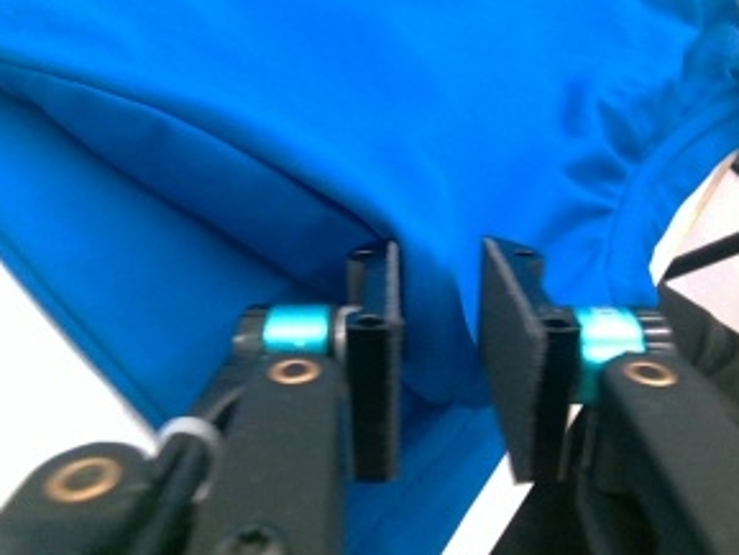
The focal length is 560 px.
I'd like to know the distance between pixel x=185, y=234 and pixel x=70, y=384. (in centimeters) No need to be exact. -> 4 cm.
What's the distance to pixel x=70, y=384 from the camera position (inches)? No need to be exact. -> 4 in.
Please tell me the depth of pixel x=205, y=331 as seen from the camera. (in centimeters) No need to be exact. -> 10 cm.
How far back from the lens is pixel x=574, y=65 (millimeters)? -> 200 mm.
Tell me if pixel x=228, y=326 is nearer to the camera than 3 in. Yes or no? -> No.
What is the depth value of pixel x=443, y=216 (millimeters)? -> 135 mm.
